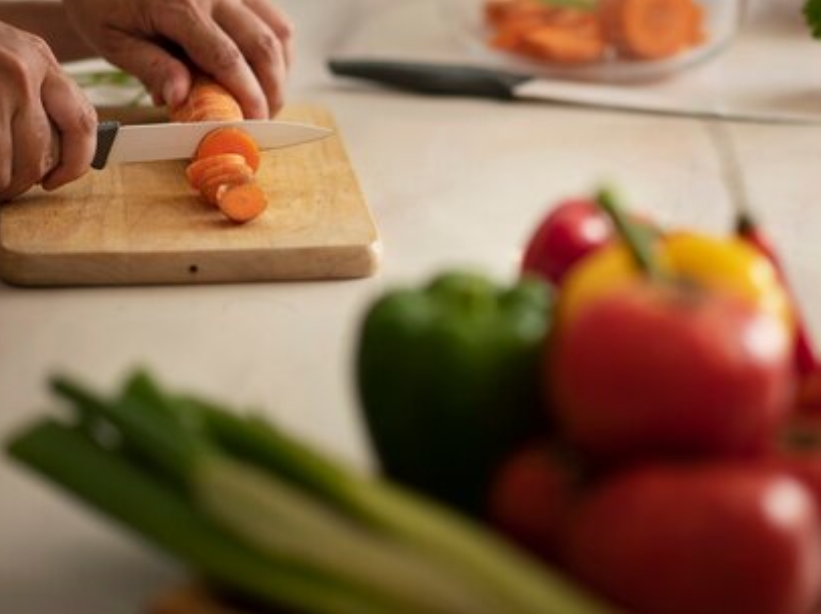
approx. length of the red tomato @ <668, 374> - 89 millimetres
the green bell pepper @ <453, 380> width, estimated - 85 millimetres
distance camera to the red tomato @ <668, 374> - 994 millimetres
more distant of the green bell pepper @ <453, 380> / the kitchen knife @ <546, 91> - the kitchen knife
